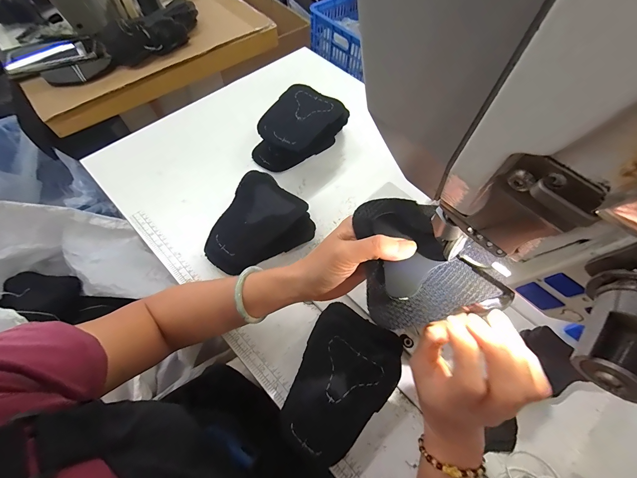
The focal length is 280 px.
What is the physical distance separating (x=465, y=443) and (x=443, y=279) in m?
0.144

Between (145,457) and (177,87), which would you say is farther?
(177,87)

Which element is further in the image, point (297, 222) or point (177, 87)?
point (177, 87)

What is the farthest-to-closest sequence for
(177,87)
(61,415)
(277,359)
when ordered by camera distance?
(177,87) → (277,359) → (61,415)

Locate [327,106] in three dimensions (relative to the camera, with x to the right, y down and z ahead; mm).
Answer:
(16, -222, 474)

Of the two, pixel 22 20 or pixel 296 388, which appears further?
pixel 22 20

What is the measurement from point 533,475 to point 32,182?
1231mm

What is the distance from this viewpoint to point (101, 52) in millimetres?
588

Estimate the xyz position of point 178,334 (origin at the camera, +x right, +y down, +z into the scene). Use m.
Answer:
(-0.159, 0.108, 0.320)

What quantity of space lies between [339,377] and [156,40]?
0.724m

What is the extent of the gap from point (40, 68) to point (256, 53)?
1.455 feet

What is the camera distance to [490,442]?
0.317 m

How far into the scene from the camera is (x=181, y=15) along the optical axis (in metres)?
0.613

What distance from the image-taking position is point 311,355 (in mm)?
340

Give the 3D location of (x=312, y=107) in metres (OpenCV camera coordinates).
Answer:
(-0.010, -0.216, 0.467)

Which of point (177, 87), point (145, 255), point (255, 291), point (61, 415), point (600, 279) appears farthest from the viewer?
point (177, 87)

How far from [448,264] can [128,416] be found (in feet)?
0.888

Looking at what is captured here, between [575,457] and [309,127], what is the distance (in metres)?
0.537

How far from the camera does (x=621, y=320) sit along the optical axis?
79 millimetres

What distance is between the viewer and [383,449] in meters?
0.318

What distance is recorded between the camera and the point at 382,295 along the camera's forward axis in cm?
22.3

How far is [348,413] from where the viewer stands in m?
0.307

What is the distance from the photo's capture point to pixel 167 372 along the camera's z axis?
497mm
